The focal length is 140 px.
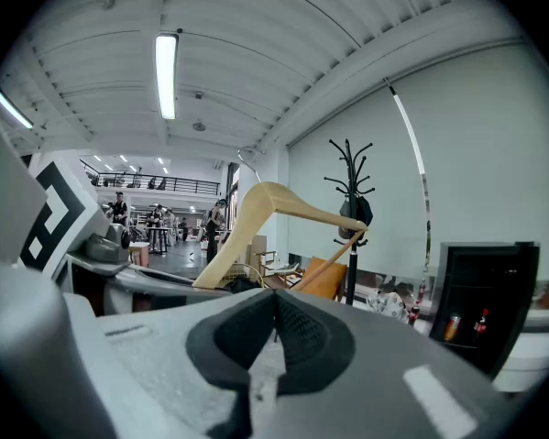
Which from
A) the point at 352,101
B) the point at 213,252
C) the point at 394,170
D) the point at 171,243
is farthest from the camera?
the point at 171,243

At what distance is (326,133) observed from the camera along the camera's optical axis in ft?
5.141

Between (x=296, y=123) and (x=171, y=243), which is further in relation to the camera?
(x=171, y=243)

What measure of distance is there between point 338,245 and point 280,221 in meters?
0.990

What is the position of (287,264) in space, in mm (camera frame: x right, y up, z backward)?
(153, -539, -1611)

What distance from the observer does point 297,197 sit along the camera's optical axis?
0.210 metres

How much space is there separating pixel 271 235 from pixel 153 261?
2942 mm

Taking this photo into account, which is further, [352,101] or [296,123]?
[296,123]

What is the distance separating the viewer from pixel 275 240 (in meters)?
2.093

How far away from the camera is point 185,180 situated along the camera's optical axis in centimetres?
629.1

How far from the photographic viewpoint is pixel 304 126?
6.062ft

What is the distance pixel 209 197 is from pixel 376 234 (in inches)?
281.90

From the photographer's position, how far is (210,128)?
218.5 centimetres

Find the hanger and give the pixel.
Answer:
(264, 211)

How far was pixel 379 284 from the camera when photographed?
1110 mm

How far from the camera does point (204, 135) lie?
2.351 meters

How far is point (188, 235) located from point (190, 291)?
19.213ft

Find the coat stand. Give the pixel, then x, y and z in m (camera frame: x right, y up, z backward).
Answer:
(352, 187), at (0.497, 0.205, -0.806)

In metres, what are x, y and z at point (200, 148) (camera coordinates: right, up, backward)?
(-1.556, 1.499, -2.520)
